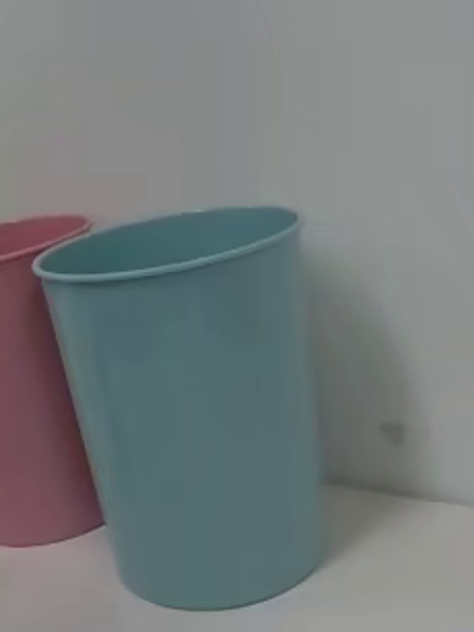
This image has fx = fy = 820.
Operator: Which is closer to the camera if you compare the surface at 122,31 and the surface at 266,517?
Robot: the surface at 266,517
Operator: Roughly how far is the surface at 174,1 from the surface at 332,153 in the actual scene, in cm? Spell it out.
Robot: fifteen centimetres
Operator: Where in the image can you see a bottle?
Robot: not in view
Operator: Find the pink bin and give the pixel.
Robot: 5,375
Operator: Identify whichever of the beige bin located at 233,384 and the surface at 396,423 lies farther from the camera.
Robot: not in this picture
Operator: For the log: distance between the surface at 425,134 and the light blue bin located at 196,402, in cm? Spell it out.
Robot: twenty-two centimetres
